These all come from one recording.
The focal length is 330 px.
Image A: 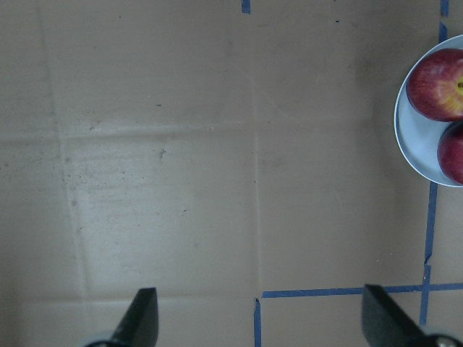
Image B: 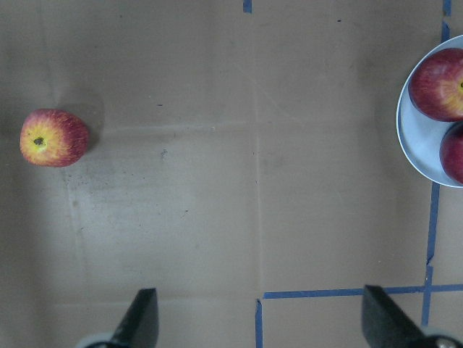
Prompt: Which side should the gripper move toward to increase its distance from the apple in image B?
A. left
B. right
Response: B.

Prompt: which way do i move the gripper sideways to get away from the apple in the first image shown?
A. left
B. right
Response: A.

